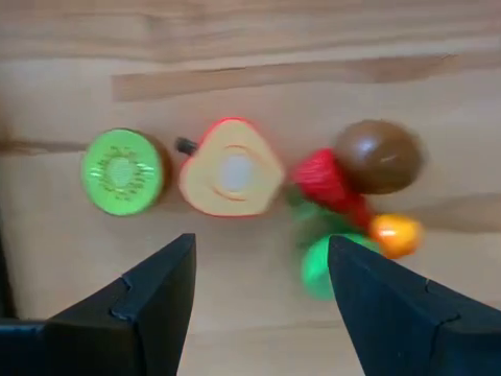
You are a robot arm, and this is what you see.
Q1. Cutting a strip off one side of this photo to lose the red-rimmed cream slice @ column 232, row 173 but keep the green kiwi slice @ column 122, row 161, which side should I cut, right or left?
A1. right

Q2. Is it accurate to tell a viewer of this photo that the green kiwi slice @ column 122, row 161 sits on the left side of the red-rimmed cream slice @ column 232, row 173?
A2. yes

